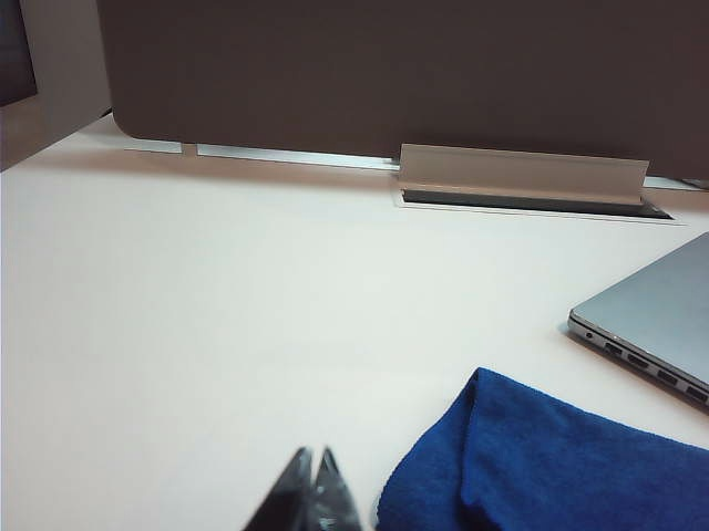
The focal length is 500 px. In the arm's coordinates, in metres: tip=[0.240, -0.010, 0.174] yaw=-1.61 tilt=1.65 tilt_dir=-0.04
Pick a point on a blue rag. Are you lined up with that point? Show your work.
Blue rag: pixel (554, 465)
Spot straight below the gripper: below the image
Error right in the image ≈ 0.124 m
Error up in the image ≈ 0.144 m
Image right, in the arm's axes = (cos(yaw), sin(yaw)) = (cos(-1.61), sin(-1.61)) = (-0.039, -0.999)
Image up, in the arm's axes = (-sin(yaw), cos(yaw)) = (0.999, -0.039)
Move = error right × image right + error up × image up = 0.124 × (-0.039, -0.999) + 0.144 × (0.999, -0.039) = (0.139, -0.129) m
New position = tip + move = (0.240, -0.010) + (0.139, -0.129) = (0.379, -0.139) m
Distance to move = √(0.139² + (-0.129)²) = 0.190 m
Lined up (within 0.02 m)? 0.190 ≥ 0.02, so no
